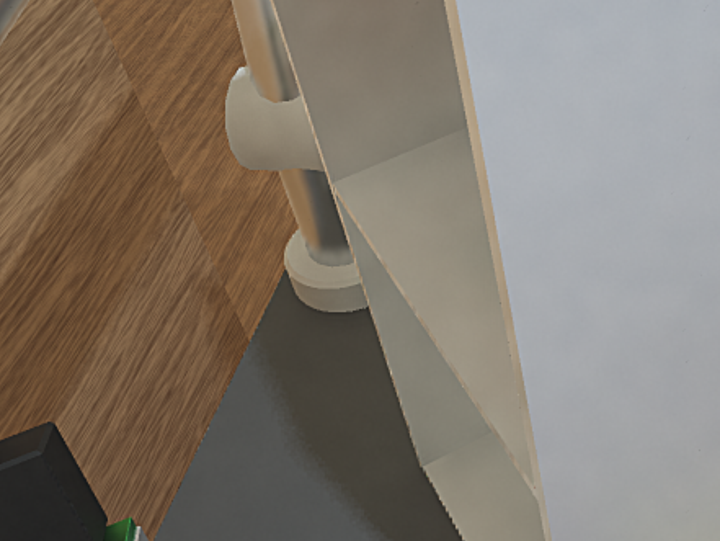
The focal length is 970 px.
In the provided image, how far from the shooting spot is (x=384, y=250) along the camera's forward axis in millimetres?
449

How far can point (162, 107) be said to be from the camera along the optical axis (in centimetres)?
263.2

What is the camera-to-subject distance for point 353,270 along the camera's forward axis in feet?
2.556

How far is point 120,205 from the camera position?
1054mm

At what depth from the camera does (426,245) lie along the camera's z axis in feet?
1.460

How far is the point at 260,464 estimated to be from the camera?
27.73 inches

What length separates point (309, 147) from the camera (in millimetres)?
692

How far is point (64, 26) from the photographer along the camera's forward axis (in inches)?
37.88

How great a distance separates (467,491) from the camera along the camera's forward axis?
63.7 centimetres
